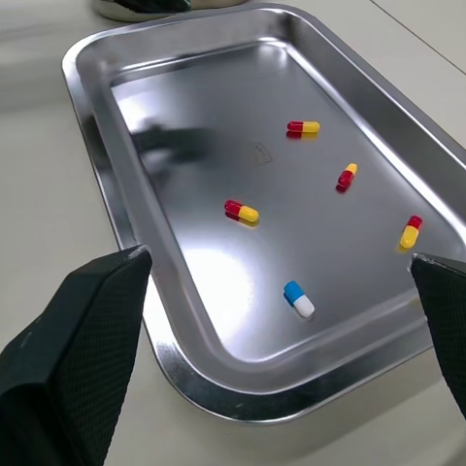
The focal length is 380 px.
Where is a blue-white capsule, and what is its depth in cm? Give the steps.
Pixel: (293, 291)
Opposite edges: (287, 283), (310, 316)
Size in pixels = sqrt((310 - 287)^2 + (316 - 283)^2) = 40 px
Physical size: about 2.0 cm
Distance = focal length * physical size / size in pixels = 380 * 2.0 / 40 = 19.0 cm
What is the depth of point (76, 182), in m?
0.240
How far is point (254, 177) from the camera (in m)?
0.246
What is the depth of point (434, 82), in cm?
31.5
